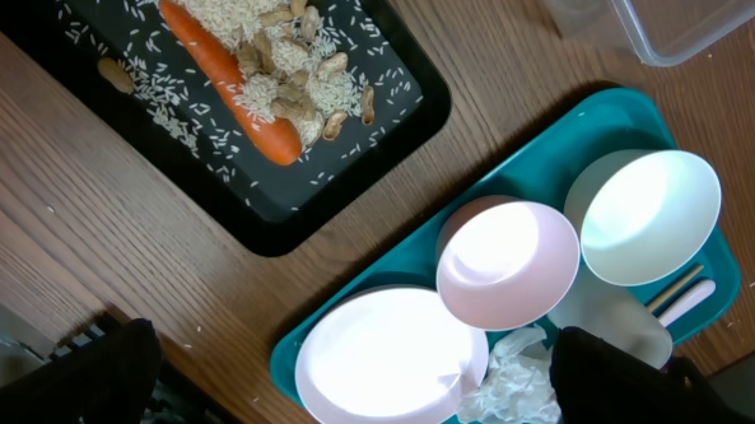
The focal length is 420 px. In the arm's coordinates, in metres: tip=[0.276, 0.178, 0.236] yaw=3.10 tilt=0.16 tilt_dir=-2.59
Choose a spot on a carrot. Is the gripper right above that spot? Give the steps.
Carrot: pixel (276, 141)
Spot straight below the gripper: (314, 129)
Gap right in the picture ~ -0.027 m
Gap up in the picture ~ -0.005 m
Picture right, in the arm's axes = (cos(yaw), sin(yaw)) = (cos(3.10), sin(3.10)) = (-0.999, 0.042)
Picture up, in the arm's axes = (-sin(yaw), cos(yaw)) = (-0.042, -0.999)
Move = gap right * picture right + gap up * picture up = -0.027 * (-0.999, 0.042) + (-0.005) * (-0.042, -0.999) = (0.027, 0.004) m
New position = tip + move = (0.276, 0.178) + (0.027, 0.004) = (0.303, 0.182) m
Length of the move = sqrt(0.027**2 + 0.004**2) = 0.027 m
Lined up (within 0.02 m)? 0.027 >= 0.02, so no
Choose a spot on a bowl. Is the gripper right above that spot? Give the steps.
Bowl: pixel (506, 241)
Spot straight below the gripper: (314, 129)
Gap right in the picture ~ 0.169 m
Gap up in the picture ~ -0.104 m
Picture right, in the arm's axes = (cos(yaw), sin(yaw)) = (cos(3.10), sin(3.10)) = (-0.999, 0.042)
Picture up, in the arm's axes = (-sin(yaw), cos(yaw)) = (-0.042, -0.999)
Move = gap right * picture right + gap up * picture up = 0.169 * (-0.999, 0.042) + (-0.104) * (-0.042, -0.999) = (-0.164, 0.111) m
New position = tip + move = (0.276, 0.178) + (-0.164, 0.111) = (0.112, 0.289) m
Length of the move = sqrt((-0.164)**2 + 0.111**2) = 0.198 m
Lined up (within 0.02 m)? 0.198 >= 0.02, so no
